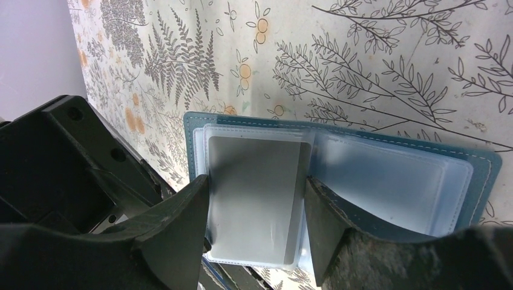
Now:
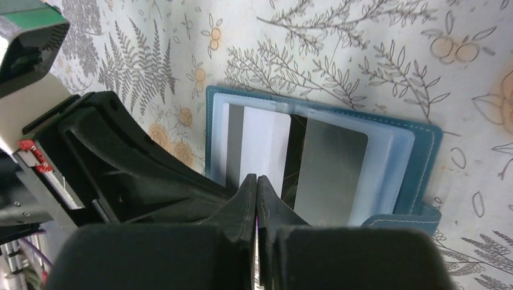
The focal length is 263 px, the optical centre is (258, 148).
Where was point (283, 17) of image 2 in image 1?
[346, 5]
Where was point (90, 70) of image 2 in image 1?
[137, 61]
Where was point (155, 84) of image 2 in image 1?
[199, 79]
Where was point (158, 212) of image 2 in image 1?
hidden
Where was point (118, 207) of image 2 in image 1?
hidden
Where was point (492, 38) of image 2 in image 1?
out of view
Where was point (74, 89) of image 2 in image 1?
[124, 79]
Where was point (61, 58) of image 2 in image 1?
[111, 49]
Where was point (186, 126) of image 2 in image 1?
hidden
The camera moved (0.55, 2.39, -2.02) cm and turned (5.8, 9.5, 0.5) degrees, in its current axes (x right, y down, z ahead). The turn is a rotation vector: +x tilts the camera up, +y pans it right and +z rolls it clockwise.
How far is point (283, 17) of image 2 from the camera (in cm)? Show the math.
Match in image 1: (346, 5)
Lens distortion: small
Corrected for the turn = (346, 5) rotated by (-5.8, -9.5, -0.5) degrees = (296, 42)
Disparity in y = 42 - 17 = 25 px
Pixels from centre = 42 - 148 = -106 px
Depth = (focal length * move down - pixels from centre * move ahead) / disparity = (263 * 2.39 - (-106) * (-2.02)) / 25 = (628.57 - 214.12) / 25 = 414.45 / 25 = 16.6 cm
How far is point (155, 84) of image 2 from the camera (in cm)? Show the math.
Match in image 1: (199, 79)
Lens distortion: small
Corrected for the turn = (199, 79) rotated by (-5.8, -9.5, -0.5) degrees = (152, 105)
Disparity in y = 105 - 84 = 21 px
Pixels from centre = 105 - 148 = -43 px
Depth = (focal length * move down - pixels from centre * move ahead) / disparity = (263 * 2.39 - (-43) * (-2.02)) / 21 = (628.57 - 86.86) / 21 = 541.71 / 21 = 25.8 cm
